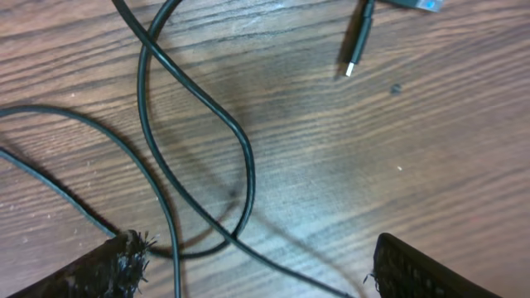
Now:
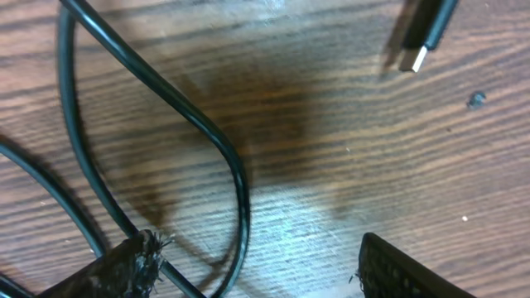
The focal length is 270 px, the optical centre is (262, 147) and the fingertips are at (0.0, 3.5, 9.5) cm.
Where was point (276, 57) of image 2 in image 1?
[269, 69]
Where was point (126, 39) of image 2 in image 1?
[180, 63]
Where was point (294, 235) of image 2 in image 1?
[287, 184]
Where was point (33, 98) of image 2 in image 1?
[125, 101]
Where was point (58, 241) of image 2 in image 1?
[136, 192]
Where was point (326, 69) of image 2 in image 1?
[300, 75]
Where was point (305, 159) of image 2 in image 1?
[291, 131]
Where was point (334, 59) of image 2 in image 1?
[305, 68]
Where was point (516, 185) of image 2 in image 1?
[431, 144]
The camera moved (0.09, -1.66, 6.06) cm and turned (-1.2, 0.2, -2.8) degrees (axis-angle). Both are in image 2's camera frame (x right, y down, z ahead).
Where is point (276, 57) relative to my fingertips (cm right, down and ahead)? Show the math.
Same point in image 1: (269, 69)
Lens distortion: small
Corrected for the turn = (269, 69) rotated by (1.2, -0.2, 2.8) degrees = (272, 63)
Disparity in y = 63 - 57 = 6 px, too small to triangulate
Estimated depth ≈ 9.2 cm
Right of the camera = (x - centre x) · depth / focal length = (276 - 262) · 9.2 / 270 = 0.5 cm
Down from the camera = (y - centre y) · depth / focal length = (57 - 147) · 9.2 / 270 = -3.1 cm
Offset = (right, down, depth) - fingertips = (0.5, -3.1, 9.2) - (0.0, 3.5, 9.5) = (0.5, -6.6, -0.3) cm
If I closed now, would that point be between the fingertips? no
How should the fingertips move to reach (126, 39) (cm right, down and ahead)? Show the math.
Same point in image 1: (180, 63)
Lens distortion: small
Corrected for the turn = (180, 63) rotated by (1.2, -0.2, 2.8) degrees = (183, 53)
Disparity in x = 183 - 126 = 57 px
Pixels from centre = 183 - 262 = -79 px
Depth = (focal length · move right - pixels from centre · move ahead) / disparity = (270 · 0.09 - (-79) · 6.06) / 57 = (24.3 - (-478.74)) / 57 = 503.04 / 57 = 8.8 cm
Right of the camera = (x - centre x) · depth / focal length = (126 - 262) · 8.8 / 270 = -4.4 cm
Down from the camera = (y - centre y) · depth / focal length = (39 - 147) · 8.8 / 270 = -3.5 cm
Offset = (right, down, depth) - fingertips = (-4.4, -3.5, 8.8) - (0.0, 3.5, 9.5) = (-4.4, -7.0, -0.7) cm
If I closed now, would that point be between the fingertips? no
